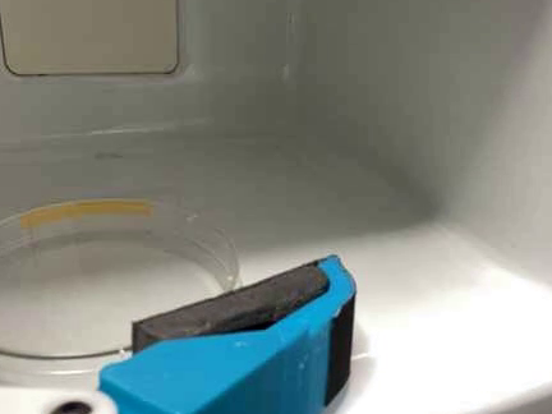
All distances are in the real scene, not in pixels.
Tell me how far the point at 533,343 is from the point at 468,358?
2.6cm

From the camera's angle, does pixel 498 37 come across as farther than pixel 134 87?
No

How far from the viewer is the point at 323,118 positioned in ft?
1.193

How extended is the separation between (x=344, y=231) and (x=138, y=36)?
0.180 metres

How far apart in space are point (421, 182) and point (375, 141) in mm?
44

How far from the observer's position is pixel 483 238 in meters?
0.251

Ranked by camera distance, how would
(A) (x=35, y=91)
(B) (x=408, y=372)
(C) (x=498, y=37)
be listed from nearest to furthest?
1. (B) (x=408, y=372)
2. (C) (x=498, y=37)
3. (A) (x=35, y=91)

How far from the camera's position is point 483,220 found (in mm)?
251

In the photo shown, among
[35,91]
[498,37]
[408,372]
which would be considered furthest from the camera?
[35,91]

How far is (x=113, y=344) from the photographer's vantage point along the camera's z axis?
0.595 ft

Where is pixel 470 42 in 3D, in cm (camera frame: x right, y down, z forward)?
(8.3, -7.0, 24.9)

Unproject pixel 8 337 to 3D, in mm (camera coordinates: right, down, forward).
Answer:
(-84, 41, 181)

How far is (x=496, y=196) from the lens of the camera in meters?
0.244

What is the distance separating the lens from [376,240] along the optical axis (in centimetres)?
25.8

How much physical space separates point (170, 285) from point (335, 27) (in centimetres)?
20.2

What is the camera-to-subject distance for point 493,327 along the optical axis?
0.203 m

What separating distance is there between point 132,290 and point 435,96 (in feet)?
0.541

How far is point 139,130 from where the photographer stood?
365 millimetres

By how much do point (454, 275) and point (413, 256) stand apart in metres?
0.020

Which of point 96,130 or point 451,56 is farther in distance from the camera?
point 96,130

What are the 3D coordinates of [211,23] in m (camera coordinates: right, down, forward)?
(-0.040, -0.115, 0.358)

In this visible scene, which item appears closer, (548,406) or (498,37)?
(548,406)

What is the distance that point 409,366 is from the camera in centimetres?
18.2
